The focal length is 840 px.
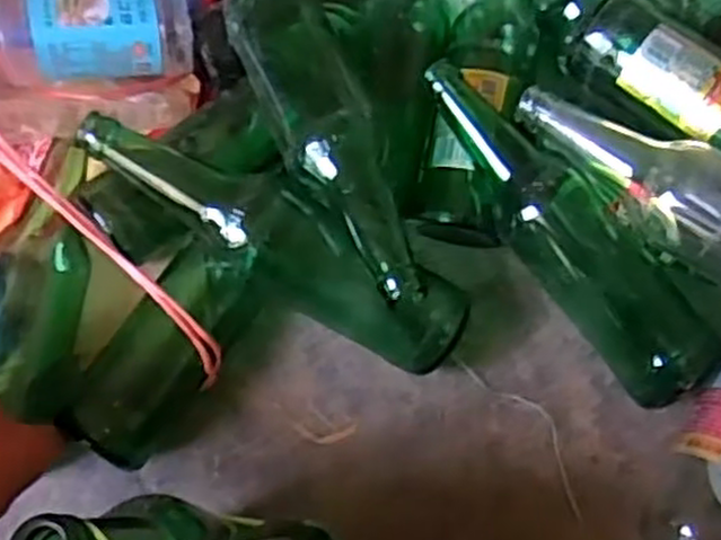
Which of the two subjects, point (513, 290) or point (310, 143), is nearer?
point (310, 143)

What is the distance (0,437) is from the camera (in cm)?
46.7

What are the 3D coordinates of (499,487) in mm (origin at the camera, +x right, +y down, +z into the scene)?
(93, 145, 547)

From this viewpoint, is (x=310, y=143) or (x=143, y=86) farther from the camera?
(x=143, y=86)

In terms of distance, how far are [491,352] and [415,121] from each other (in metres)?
0.173

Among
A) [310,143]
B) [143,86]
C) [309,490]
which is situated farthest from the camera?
[143,86]

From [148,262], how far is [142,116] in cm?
10.2

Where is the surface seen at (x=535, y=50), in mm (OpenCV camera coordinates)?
(129, -161, 612)

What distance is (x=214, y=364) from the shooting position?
556 millimetres

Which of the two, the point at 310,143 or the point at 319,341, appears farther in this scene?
the point at 319,341

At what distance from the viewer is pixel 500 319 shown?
592mm

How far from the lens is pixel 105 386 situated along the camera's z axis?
54.8 cm

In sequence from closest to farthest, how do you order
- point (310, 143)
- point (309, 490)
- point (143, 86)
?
point (310, 143) → point (309, 490) → point (143, 86)

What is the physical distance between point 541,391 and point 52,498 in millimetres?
336

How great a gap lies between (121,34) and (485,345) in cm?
33.3

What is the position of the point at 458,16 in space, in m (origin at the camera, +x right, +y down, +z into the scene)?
(0.072, -0.184, 0.612)

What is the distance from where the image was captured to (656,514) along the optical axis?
51.1 cm

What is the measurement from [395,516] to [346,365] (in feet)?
0.361

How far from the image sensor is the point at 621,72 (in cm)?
53.3

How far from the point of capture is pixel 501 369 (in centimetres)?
57.9

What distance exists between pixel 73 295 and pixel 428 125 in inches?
10.93

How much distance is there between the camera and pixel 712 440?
48.6 centimetres

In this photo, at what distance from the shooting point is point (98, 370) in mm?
552
